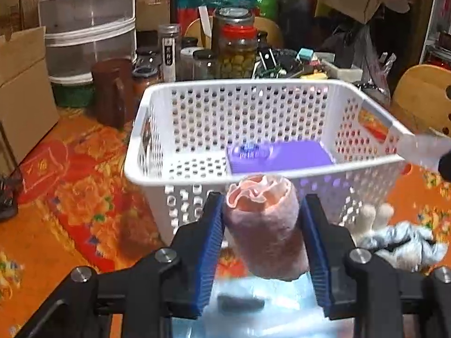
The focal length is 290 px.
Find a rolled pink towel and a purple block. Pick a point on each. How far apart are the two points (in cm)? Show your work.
Rolled pink towel: pixel (263, 219), depth: about 10.7 cm
Purple block: pixel (279, 155), depth: about 33.1 cm
Difference across the image: about 2.0 cm
Depth difference = 33.1 - 10.7 = 22.4 cm
Straight-line distance = sqrt(difference across the image^2 + depth difference^2) = sqrt(2.0^2 + 22.4^2) = 22.5 cm
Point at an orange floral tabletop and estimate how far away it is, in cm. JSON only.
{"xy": [51, 205], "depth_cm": 31.4}
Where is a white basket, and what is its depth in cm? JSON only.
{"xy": [270, 131], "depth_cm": 45.6}
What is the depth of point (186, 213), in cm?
24.5
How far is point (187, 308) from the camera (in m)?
0.065
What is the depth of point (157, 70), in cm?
57.8
